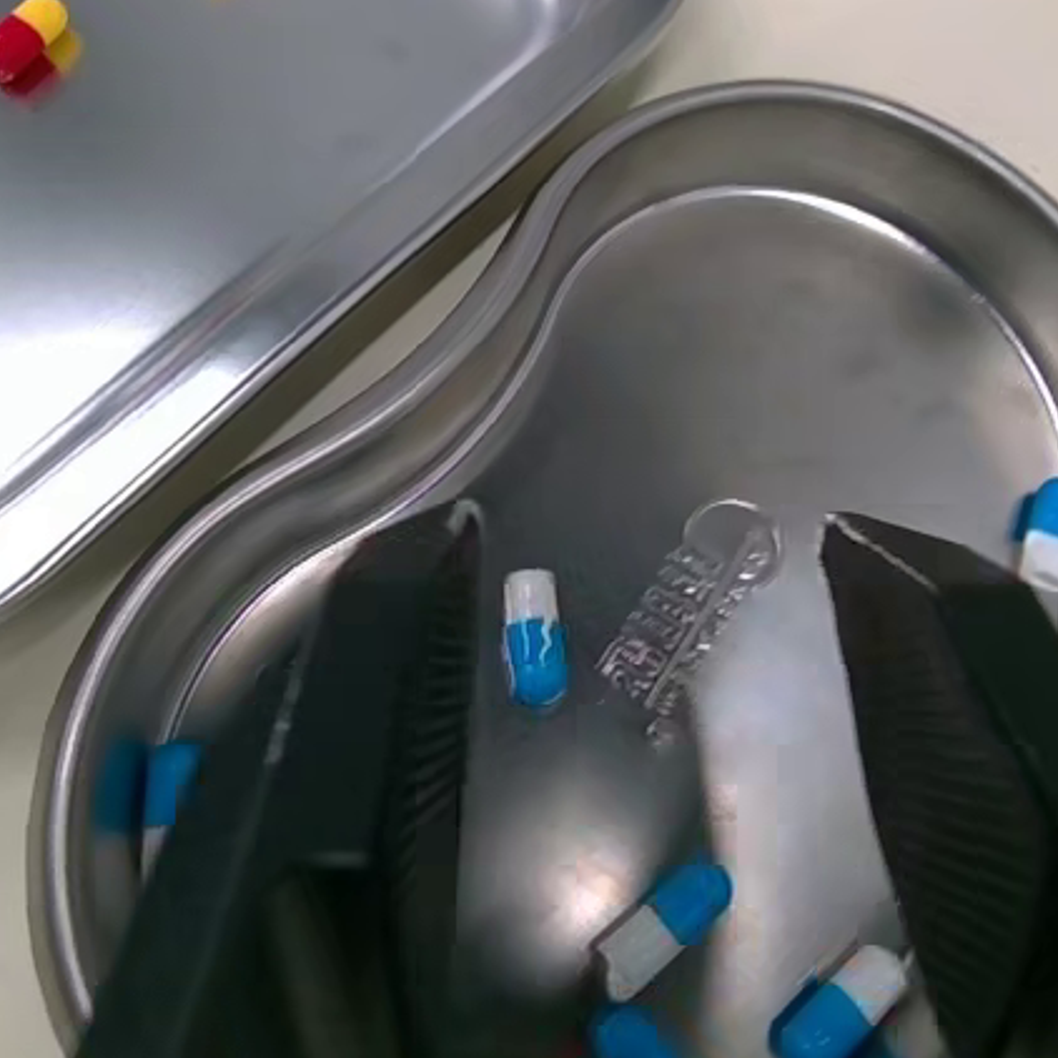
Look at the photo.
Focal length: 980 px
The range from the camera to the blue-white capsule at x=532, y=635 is 143 mm.
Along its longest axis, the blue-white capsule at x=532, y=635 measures 21 mm.
